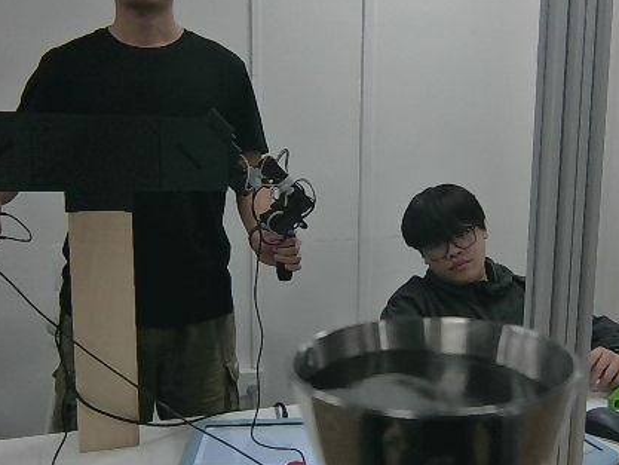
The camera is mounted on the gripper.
The distance between the camera and point (37, 458) comes out to 1.14 meters.
The actual distance between point (178, 366) and point (125, 340) is close to 0.44 meters.
By my estimate, point (201, 21) is 2.41 meters from the camera.
Along the camera's viewing axis, point (575, 104) is 0.60 meters out.
Measured in 3D, the distance from point (37, 458) to point (34, 45) is 1.54 meters.
Point (178, 366) appears at a camera distance of 1.58 meters.
